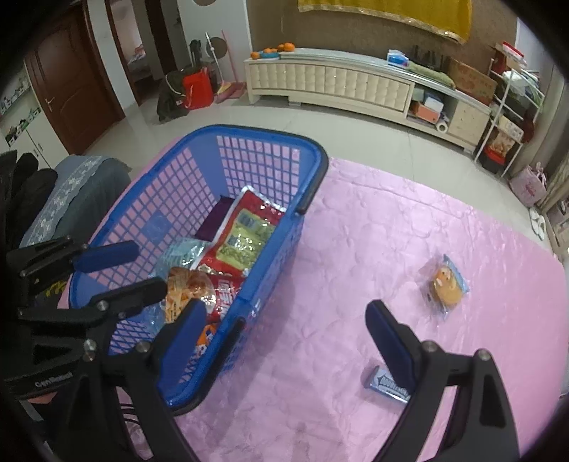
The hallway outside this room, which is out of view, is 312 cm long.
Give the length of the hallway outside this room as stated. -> 312 cm
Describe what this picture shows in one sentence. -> Black gripper fingers reach over a pink-covered table that holds a blue plastic basket of packaged items and two small packages lying loose, with a room in the background.
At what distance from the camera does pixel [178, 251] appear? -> It's 22.7 centimeters away.
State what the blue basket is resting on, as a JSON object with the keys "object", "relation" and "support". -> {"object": "blue basket", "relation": "on", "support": "pink-covered table"}
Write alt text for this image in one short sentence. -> Robot grippers above a pink tabletop with a blue basket of packaged goods.
